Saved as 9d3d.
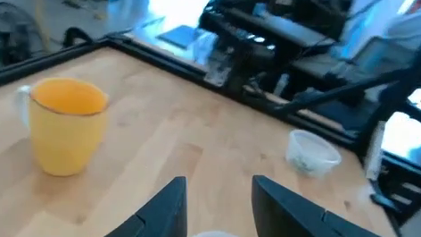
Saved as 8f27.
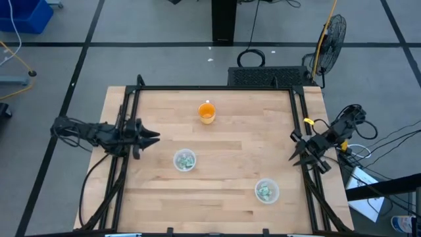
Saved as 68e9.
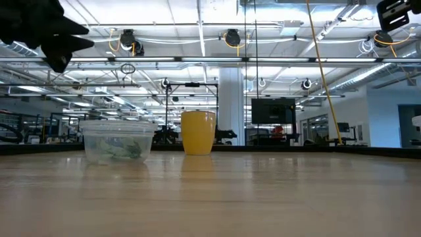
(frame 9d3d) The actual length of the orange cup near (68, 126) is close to twelve centimetres.
